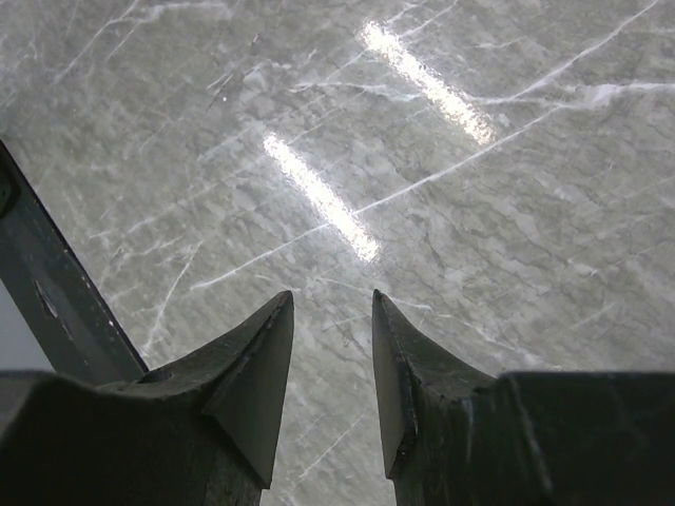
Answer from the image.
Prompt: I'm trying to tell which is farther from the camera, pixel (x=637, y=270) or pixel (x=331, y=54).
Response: Pixel (x=331, y=54).

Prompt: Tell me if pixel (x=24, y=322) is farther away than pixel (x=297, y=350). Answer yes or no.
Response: Yes.

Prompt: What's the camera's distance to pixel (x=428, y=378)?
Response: 74 mm.

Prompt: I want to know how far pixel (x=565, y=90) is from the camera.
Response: 249 mm.

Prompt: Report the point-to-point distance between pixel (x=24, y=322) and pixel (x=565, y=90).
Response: 610 mm.

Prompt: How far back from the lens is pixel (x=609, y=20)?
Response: 238 mm.

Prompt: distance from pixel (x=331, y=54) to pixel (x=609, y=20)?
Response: 180 mm.

